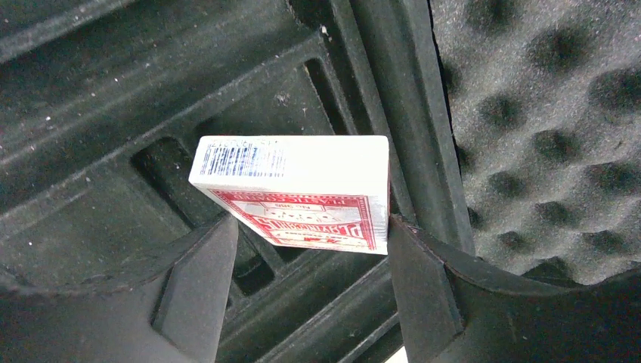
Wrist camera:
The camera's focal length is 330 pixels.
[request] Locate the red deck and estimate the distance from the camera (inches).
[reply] (292, 190), 4.0 inches
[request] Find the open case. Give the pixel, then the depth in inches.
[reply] (113, 91), 5.2 inches
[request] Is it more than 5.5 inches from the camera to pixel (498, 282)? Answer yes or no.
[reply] No.
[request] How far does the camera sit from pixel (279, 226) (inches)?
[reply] 5.5 inches.
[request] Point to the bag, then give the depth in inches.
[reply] Bag not visible.
